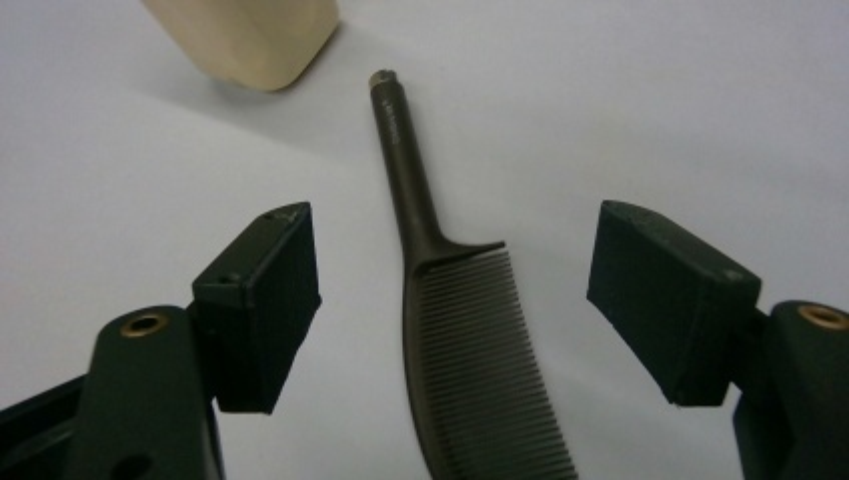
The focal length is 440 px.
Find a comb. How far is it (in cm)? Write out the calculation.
Location: (455, 301)
Edges: (403, 298), (510, 265)
Apparent size = √((510 - 403)² + (298 - 265)²) = 112 px
Actual size ≈ 4.8 cm
Distance = focal length · actual size / apparent size = 440 · 4.8 / 112 = 18.9 cm
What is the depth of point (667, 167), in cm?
19.9
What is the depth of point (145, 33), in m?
0.342
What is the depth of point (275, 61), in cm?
24.8
